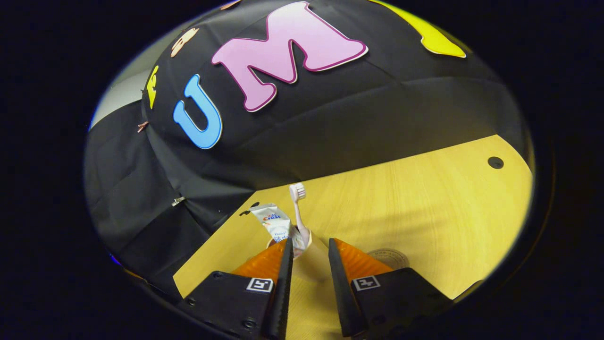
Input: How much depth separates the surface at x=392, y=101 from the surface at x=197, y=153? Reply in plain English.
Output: Depth-wise, the surface at x=197, y=153 exceeds the surface at x=392, y=101 by 33.6 cm.
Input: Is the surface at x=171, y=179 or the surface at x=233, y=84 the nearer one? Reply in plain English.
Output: From the camera's viewpoint, the closer of the surface at x=171, y=179 and the surface at x=233, y=84 is the surface at x=233, y=84.
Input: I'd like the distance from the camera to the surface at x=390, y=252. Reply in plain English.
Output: The distance between the camera and the surface at x=390, y=252 comes out to 16.7 cm.
